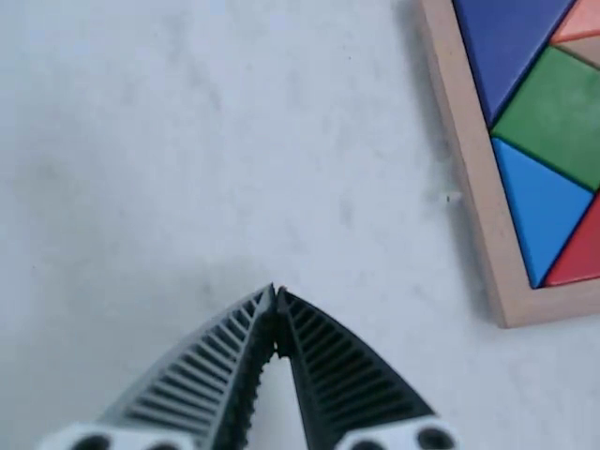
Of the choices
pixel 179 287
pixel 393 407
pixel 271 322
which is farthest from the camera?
pixel 179 287

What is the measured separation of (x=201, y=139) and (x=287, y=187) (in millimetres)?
38

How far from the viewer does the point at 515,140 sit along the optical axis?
14.3 centimetres

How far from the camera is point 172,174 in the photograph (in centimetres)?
16.2

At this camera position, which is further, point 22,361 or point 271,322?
point 22,361

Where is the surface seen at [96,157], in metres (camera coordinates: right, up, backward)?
(-0.074, 0.024, -0.164)

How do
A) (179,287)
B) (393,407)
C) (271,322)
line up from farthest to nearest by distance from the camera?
1. (179,287)
2. (271,322)
3. (393,407)

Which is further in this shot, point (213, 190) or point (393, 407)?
point (213, 190)

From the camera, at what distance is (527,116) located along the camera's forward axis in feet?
0.470

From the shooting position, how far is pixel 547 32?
0.474 feet

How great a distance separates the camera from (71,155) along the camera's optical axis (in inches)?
6.49

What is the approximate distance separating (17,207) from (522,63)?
0.627 feet

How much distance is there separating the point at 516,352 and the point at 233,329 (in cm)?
10.2

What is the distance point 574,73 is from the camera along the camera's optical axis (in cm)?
14.3

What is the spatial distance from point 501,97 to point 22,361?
7.79 inches

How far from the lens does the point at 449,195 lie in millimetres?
154

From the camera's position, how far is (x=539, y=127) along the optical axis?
0.143 m

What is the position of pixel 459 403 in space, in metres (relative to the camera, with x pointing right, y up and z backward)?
(0.060, -0.064, -0.150)

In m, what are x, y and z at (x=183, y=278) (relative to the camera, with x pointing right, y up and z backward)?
(-0.040, -0.022, -0.160)

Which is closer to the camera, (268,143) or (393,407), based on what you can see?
(393,407)

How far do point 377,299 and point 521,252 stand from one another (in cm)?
5.1

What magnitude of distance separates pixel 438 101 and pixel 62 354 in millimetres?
167

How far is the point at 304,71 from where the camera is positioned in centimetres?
16.1
